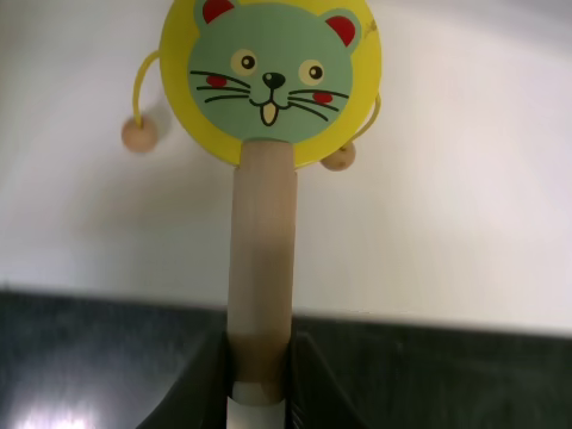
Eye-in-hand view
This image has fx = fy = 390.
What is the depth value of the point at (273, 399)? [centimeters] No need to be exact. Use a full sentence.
The z-distance from the camera to the point at (273, 399) is 8 cm.
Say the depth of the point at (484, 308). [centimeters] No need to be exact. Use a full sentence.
The distance between the lens and the point at (484, 308) is 17 cm.
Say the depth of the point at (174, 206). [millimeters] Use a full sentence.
From where the picture was taken, the point at (174, 206) is about 135 mm away.
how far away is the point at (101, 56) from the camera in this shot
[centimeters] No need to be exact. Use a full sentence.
The camera is separated from the point at (101, 56) by 13 cm.
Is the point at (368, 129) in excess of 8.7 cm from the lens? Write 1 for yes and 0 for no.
1
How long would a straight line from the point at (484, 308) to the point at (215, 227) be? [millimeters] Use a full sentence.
The straight-line distance between the point at (484, 308) and the point at (215, 227) is 122 mm.
